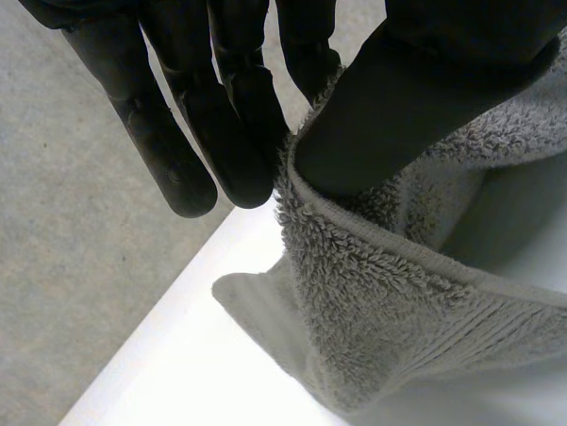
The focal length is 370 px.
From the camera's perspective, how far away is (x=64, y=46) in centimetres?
61.8

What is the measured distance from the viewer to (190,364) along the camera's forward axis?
44.5 cm

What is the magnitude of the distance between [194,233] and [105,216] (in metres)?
0.162

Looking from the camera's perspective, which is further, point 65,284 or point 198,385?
point 65,284

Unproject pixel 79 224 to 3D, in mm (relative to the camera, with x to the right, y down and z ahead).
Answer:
(-351, 19, 641)

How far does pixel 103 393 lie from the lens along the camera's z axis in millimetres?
584

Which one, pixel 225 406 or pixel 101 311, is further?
pixel 101 311

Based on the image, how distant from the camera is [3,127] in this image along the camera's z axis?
0.586m

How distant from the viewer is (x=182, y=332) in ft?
1.718

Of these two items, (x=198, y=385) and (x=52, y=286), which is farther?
(x=52, y=286)

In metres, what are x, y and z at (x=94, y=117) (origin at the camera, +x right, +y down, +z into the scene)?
(-0.326, -0.165, 0.642)

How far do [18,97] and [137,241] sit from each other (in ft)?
0.971

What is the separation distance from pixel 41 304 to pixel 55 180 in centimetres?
20.8

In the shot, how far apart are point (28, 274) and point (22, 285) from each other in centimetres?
2.0

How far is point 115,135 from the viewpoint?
65.8 centimetres

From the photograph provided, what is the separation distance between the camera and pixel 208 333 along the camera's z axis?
1.518 ft

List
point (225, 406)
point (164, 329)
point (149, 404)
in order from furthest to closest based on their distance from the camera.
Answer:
point (164, 329) → point (149, 404) → point (225, 406)

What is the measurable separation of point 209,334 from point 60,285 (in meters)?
0.337

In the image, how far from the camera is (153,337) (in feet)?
1.950

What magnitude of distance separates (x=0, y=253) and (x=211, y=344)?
0.406 metres

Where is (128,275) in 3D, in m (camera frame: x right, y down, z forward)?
(-0.283, 0.114, 0.681)

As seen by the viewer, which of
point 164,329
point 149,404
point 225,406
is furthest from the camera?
point 164,329

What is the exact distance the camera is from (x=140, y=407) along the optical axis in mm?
460
